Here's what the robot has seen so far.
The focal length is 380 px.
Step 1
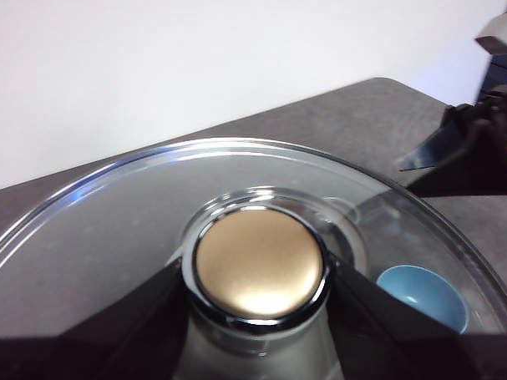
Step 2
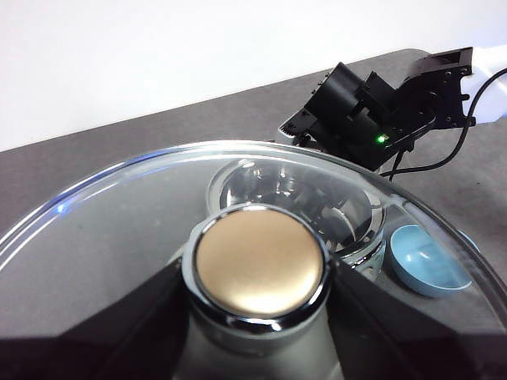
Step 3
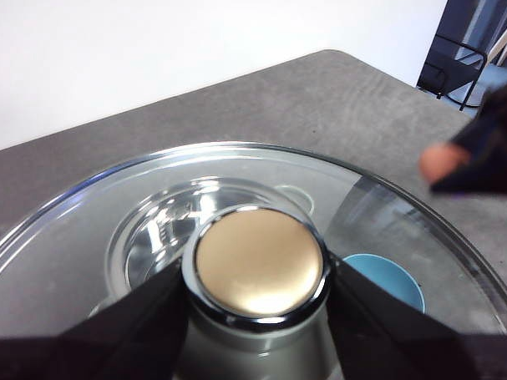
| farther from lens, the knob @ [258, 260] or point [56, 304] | Point [56, 304]. |
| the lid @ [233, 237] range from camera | 109 mm. |
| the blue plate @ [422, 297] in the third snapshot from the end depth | 508 mm. |
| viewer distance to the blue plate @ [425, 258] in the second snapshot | 531 mm. |
